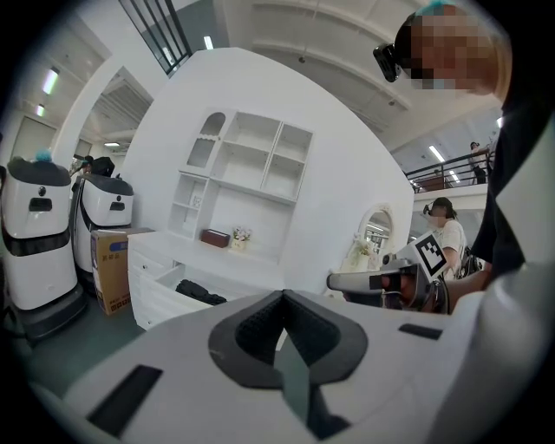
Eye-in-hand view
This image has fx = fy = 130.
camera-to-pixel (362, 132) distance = 1.3 m
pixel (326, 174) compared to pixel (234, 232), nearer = pixel (234, 232)
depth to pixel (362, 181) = 1.3 m
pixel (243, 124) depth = 1.1 m
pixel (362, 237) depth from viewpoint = 1.2 m
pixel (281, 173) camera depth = 1.2 m
